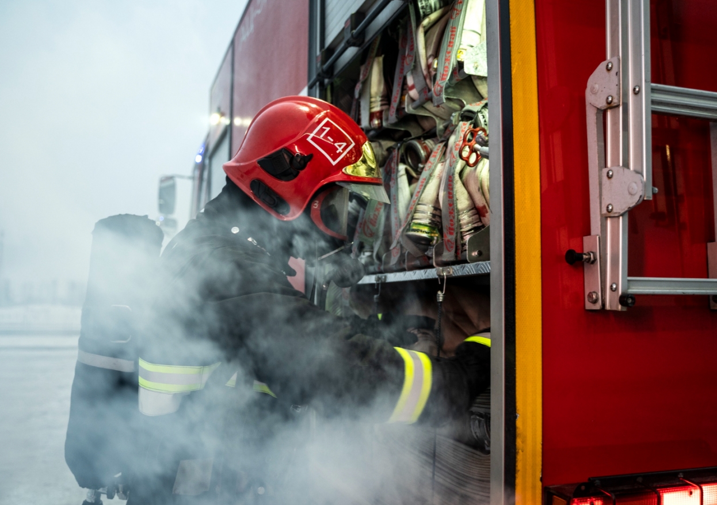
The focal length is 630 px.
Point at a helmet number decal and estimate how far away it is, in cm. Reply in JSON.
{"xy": [331, 140], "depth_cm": 138.2}
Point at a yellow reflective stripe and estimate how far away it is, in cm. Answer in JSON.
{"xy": [174, 376], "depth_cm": 112.8}
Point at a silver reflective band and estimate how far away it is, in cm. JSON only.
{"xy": [105, 361], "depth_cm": 135.6}
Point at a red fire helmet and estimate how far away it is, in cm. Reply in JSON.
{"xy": [304, 158], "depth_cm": 134.2}
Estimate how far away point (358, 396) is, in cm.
103.8
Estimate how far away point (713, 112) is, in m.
0.958
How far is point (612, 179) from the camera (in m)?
0.924
